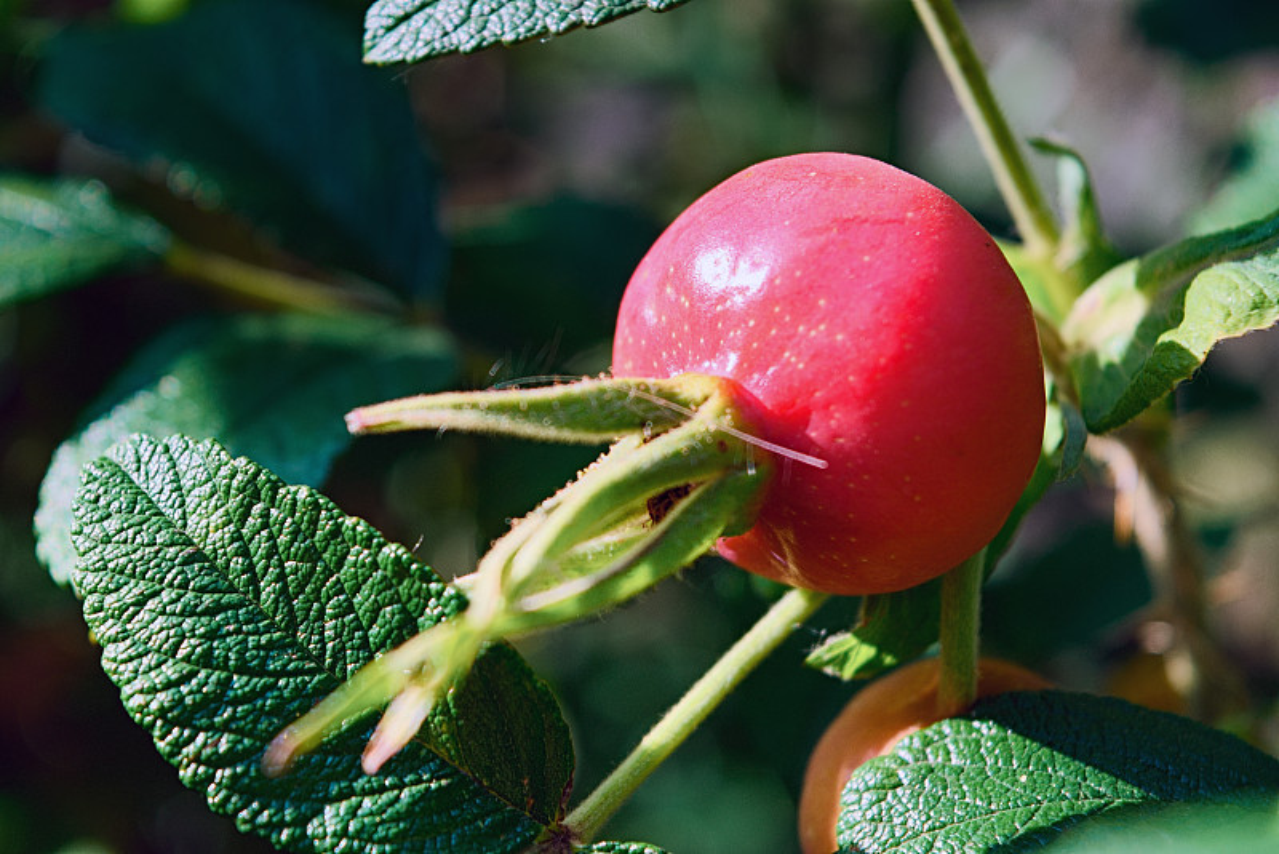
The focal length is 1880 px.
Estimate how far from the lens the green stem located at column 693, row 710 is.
The green stem located at column 693, row 710 sits about 4.2 inches away.
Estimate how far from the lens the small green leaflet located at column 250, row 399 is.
The small green leaflet located at column 250, row 399 sits about 5.5 inches away.
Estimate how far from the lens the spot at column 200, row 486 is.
The spot at column 200, row 486 sits about 4.1 inches away.
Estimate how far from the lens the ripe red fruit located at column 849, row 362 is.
The ripe red fruit located at column 849, row 362 sits about 3.8 inches away.
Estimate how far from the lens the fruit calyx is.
The fruit calyx sits about 3.5 inches away.
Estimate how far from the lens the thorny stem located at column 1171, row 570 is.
The thorny stem located at column 1171, row 570 sits about 5.5 inches away.
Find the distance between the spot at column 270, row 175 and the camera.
It's 6.3 inches away.
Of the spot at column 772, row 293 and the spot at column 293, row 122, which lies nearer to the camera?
The spot at column 772, row 293 is the nearer one.
